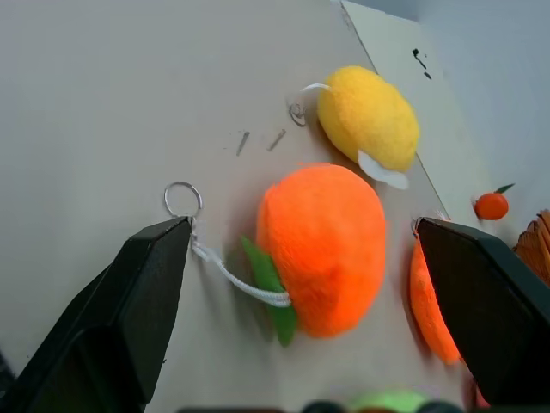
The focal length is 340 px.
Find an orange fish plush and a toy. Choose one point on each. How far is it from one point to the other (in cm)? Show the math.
Orange fish plush: pixel (321, 224), depth: about 13.8 cm
Toy: pixel (367, 120), depth: about 22.2 cm
Offset in the image plane: about 7.6 cm
Depth offset = 22.2 - 13.8 = 8.4 cm
Distance = sqrt(offset in the image plane^2 + depth offset^2) = sqrt(7.6^2 + 8.4^2) = 11.3 cm
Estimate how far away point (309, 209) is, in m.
0.140
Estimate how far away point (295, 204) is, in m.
0.142
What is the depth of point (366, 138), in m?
0.225
